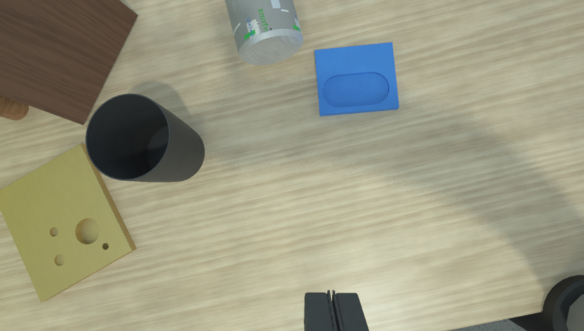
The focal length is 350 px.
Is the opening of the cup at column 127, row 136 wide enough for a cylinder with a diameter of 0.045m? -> yes
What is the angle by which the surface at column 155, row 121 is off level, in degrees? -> 87
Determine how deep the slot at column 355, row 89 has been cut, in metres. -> 0.005
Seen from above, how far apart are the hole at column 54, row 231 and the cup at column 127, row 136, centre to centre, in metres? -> 0.170
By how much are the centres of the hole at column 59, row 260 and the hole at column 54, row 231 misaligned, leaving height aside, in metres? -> 0.034
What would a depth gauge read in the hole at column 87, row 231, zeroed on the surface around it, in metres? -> 0.010
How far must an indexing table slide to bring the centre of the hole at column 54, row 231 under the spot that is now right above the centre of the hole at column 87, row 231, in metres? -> 0.042
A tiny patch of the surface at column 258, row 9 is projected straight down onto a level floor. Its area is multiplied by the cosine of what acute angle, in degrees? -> 3
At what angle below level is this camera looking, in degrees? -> 83
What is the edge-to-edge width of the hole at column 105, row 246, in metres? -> 0.008
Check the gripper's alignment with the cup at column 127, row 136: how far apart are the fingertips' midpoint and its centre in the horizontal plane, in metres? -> 0.202
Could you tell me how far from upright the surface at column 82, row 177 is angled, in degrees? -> 90
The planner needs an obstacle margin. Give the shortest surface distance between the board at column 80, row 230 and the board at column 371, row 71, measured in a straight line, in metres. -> 0.267
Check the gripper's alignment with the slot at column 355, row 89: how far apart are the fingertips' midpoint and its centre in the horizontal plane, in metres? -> 0.174
